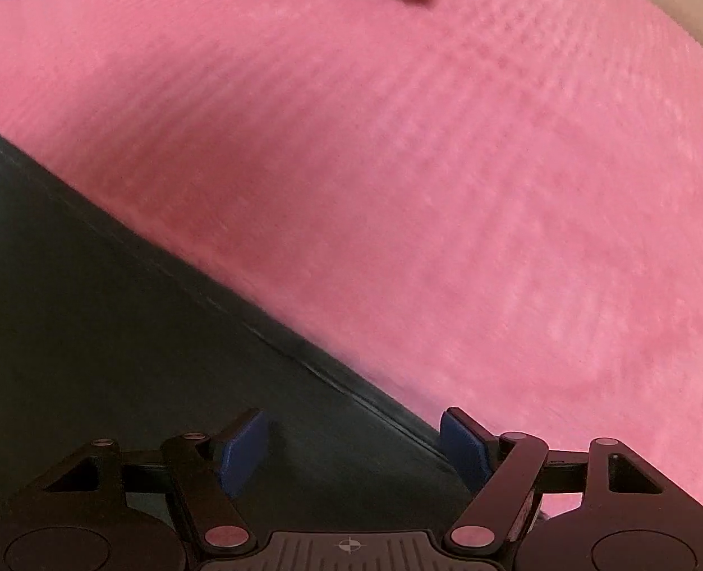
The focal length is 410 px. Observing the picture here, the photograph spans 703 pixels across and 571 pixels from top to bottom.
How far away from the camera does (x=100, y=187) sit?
0.217 m

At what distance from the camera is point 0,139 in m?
0.218

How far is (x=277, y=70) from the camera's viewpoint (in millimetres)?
270

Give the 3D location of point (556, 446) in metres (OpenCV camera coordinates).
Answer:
(0.117, 0.090, 0.203)

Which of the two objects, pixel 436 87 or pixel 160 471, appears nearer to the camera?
pixel 160 471

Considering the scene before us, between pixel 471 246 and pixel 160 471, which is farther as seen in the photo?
pixel 471 246

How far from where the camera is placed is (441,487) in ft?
0.590

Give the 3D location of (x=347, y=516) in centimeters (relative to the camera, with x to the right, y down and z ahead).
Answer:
(-0.1, 10.6, 17.0)

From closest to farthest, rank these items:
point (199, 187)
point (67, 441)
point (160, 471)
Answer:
point (160, 471) → point (67, 441) → point (199, 187)

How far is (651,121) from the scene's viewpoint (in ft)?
1.101

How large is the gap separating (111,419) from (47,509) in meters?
0.136

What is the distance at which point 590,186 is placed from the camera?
277 millimetres

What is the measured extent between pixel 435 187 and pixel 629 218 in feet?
0.556

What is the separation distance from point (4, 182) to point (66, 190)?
0.205ft

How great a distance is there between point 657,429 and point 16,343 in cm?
40.2

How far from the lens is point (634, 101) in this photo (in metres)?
0.343

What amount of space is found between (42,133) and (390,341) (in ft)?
0.931

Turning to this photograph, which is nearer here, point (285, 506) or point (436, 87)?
point (285, 506)

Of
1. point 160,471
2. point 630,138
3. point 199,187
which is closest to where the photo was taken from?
point 160,471

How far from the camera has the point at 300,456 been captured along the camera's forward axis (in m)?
0.177

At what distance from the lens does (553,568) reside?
0.145 ft

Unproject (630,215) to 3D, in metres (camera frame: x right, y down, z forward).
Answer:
(0.223, -0.058, 0.275)

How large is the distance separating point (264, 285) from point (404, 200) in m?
0.096
